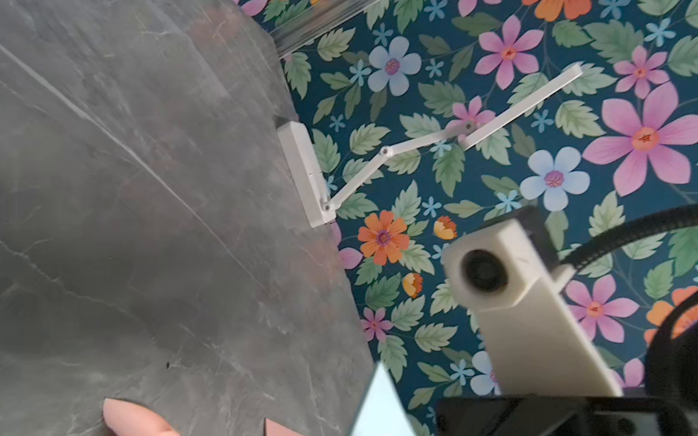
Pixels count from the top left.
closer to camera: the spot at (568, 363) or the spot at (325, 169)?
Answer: That's the spot at (568, 363).
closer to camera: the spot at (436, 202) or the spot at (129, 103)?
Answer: That's the spot at (129, 103).
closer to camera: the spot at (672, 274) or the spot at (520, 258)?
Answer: That's the spot at (520, 258).
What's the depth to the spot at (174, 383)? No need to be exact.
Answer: Roughly 25 centimetres from the viewpoint.
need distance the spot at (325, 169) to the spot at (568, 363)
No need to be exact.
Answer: Roughly 61 centimetres in a straight line.
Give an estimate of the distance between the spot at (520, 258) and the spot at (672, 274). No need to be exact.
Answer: Roughly 61 centimetres in a straight line.
